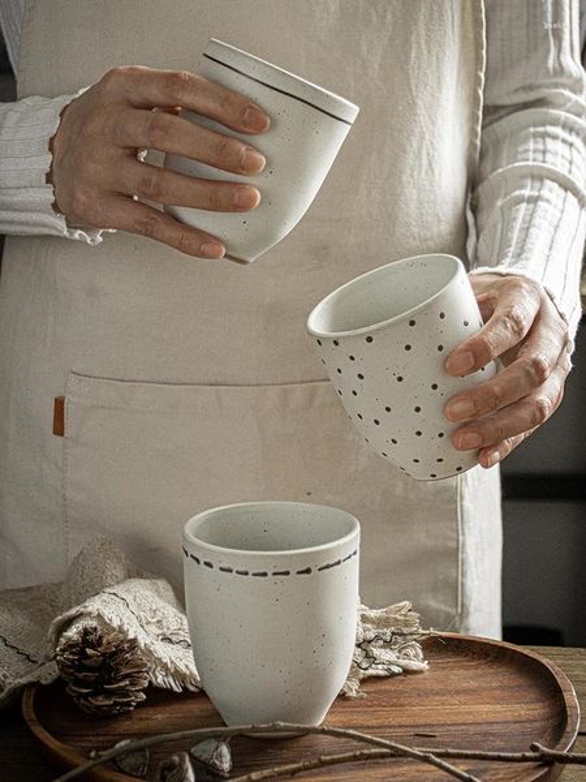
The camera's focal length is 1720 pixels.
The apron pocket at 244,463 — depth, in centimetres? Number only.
104.0
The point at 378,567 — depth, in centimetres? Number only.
108.1
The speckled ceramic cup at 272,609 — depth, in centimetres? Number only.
77.0
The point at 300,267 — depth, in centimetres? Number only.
103.9
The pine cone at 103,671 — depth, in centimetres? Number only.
81.9
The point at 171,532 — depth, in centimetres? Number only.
104.1
